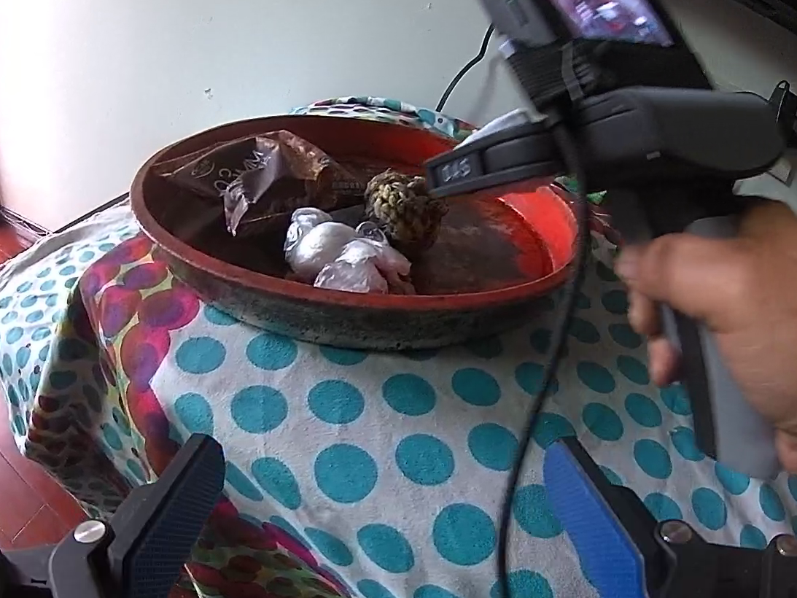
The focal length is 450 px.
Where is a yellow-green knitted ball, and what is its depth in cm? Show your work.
Location: (402, 209)
Edges: (374, 176), (435, 240)
Span in the image = sqrt((435 - 374)^2 + (240 - 176)^2) = 88 px
Physical span: about 5.5 cm
Distance from the camera = focal length * physical span / span in the image = 450 * 5.5 / 88 = 28.1 cm
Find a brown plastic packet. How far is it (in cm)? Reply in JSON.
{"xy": [252, 173], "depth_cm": 26.4}
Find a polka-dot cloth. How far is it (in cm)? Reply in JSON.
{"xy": [362, 464], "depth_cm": 16.7}
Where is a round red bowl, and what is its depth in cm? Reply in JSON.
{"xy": [362, 311], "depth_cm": 18.8}
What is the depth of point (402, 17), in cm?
50.8
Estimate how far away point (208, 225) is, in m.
0.280
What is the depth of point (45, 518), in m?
0.593
